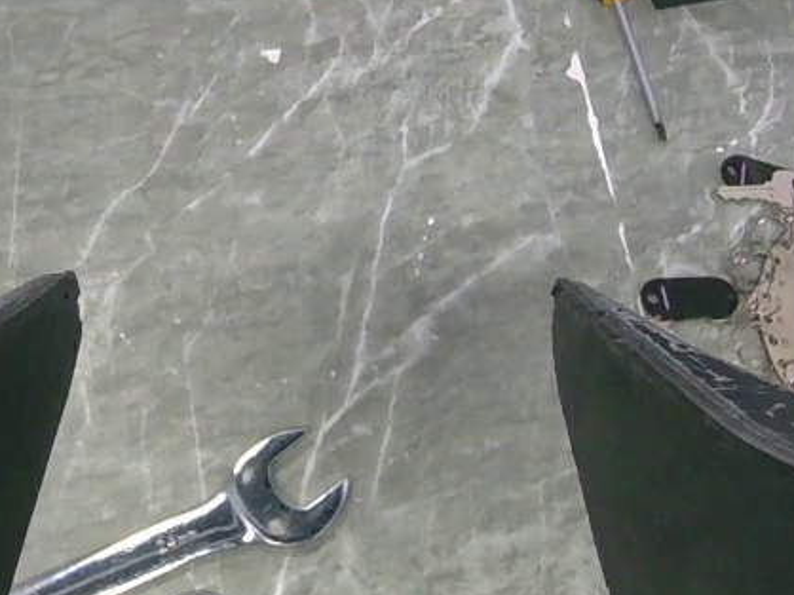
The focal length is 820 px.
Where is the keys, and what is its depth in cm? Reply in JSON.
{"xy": [690, 297], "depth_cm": 41.2}
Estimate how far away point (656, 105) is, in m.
0.469
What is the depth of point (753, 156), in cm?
45.9
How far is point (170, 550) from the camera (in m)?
0.342
